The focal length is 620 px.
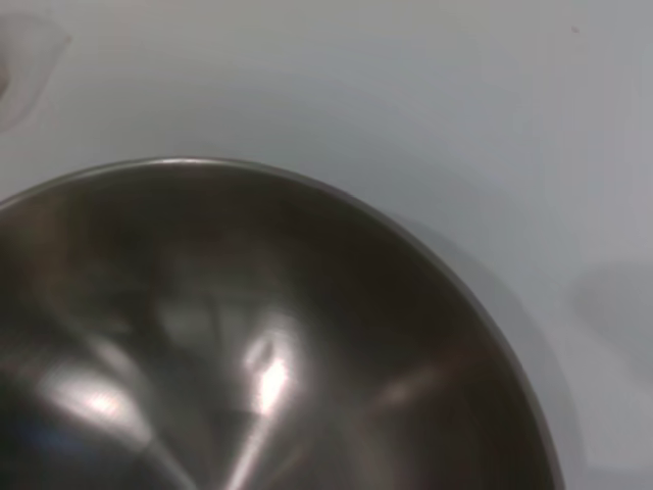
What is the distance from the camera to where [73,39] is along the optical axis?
332 millimetres

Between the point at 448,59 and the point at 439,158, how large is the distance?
58 mm

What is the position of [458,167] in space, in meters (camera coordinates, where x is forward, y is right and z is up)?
(0.303, 0.061, 0.039)

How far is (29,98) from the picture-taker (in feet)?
1.048

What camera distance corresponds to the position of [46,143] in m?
0.310

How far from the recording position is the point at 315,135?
31.0 centimetres

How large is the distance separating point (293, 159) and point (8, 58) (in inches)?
6.39

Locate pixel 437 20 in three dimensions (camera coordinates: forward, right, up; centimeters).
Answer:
(33.3, 5.5, 12.1)

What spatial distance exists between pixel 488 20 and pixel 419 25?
36 millimetres

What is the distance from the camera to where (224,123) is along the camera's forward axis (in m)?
0.312

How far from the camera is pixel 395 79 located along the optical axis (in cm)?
32.0

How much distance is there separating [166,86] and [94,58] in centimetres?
4.3

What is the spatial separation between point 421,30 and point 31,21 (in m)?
0.210

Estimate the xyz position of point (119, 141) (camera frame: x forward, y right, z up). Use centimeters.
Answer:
(31.0, -10.6, 5.2)

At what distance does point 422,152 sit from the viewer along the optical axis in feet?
1.004

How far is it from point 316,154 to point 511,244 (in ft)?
0.339

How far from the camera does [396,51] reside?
1.070 ft

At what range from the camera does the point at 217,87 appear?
32.0 cm
